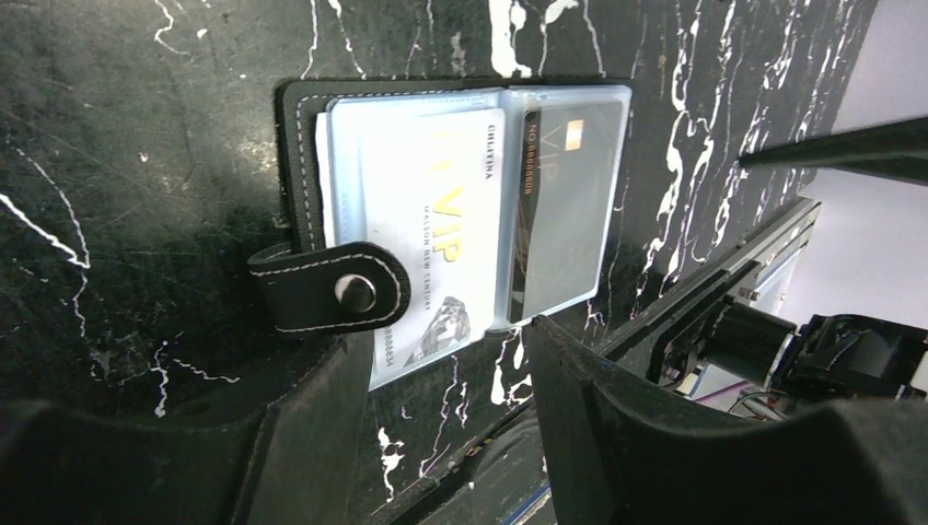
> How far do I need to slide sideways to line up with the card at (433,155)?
Left by 0.4 cm.
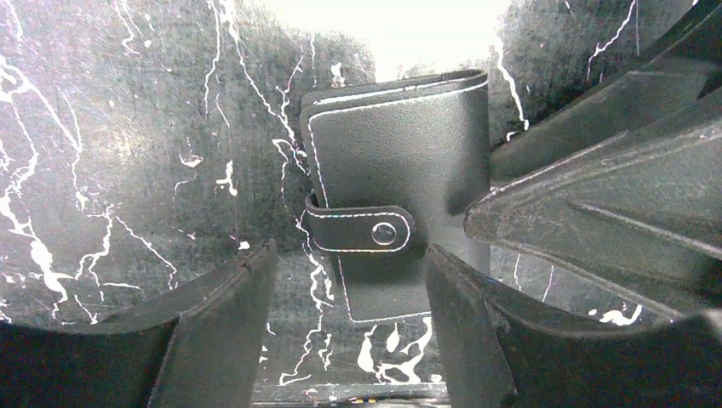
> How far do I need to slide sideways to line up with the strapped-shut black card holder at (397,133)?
Right by 1.8 cm.
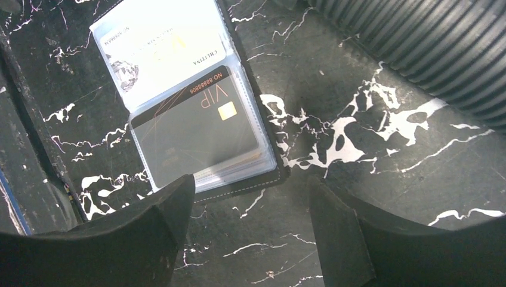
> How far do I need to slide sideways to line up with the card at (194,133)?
Left by 3.7 cm.
